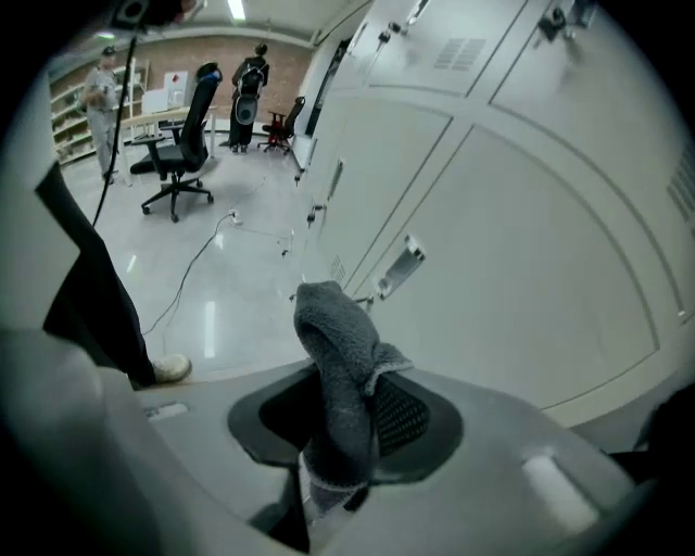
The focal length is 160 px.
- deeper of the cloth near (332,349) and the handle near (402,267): The handle
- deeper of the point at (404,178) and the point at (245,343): The point at (245,343)
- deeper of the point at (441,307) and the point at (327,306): The point at (441,307)
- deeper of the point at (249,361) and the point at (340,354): The point at (249,361)
